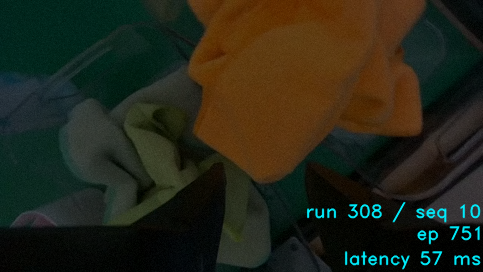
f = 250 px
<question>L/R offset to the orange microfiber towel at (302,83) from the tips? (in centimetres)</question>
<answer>Close to 2.6 cm right.</answer>
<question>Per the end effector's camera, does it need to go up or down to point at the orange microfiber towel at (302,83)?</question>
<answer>Up, in the camera frame.</answer>
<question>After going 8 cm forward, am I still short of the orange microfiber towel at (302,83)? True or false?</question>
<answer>False.</answer>
